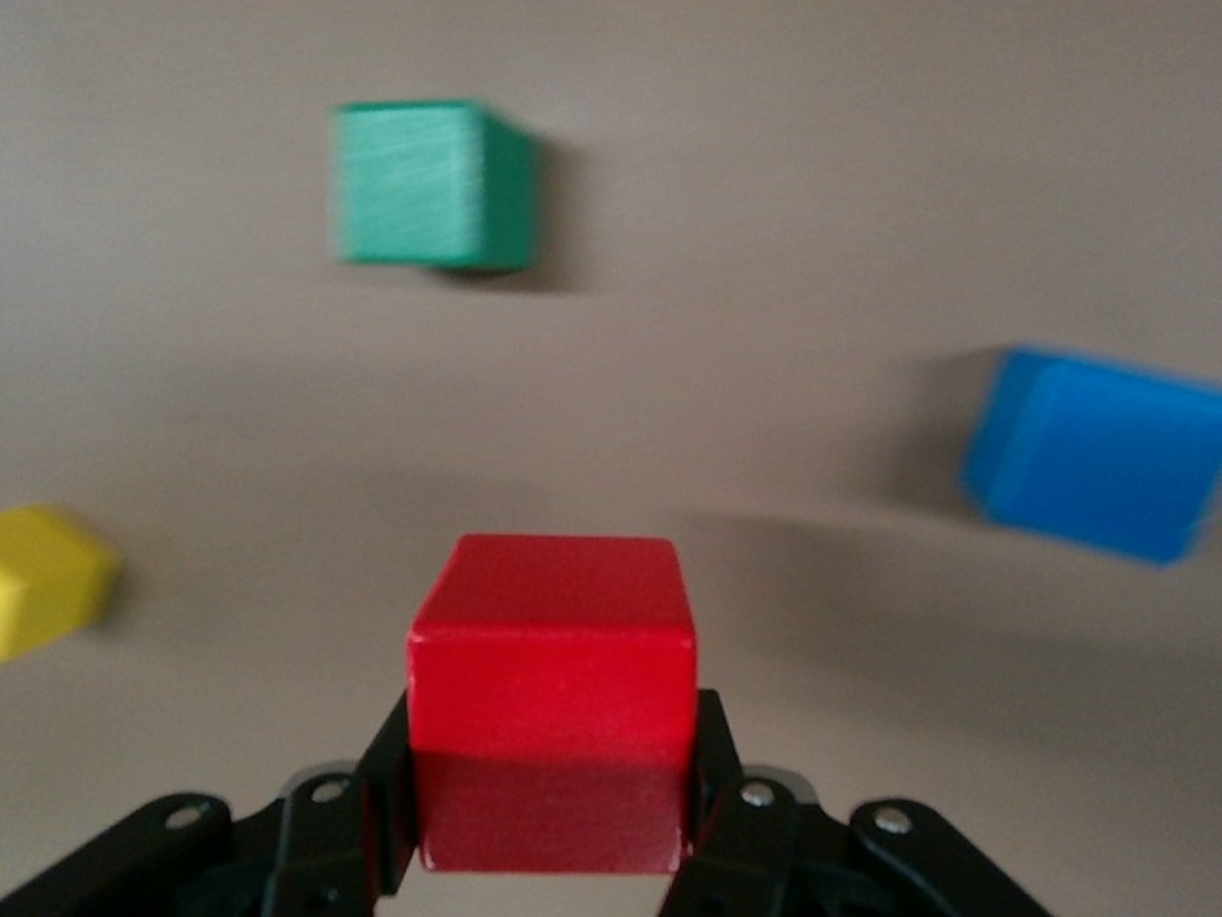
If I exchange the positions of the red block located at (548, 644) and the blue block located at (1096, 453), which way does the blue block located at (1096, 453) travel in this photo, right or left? left
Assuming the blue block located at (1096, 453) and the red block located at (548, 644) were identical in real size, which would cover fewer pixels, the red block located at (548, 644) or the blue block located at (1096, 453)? the blue block
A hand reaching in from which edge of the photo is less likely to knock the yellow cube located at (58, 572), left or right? right
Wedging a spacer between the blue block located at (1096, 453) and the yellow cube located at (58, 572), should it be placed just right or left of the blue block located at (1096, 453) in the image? left
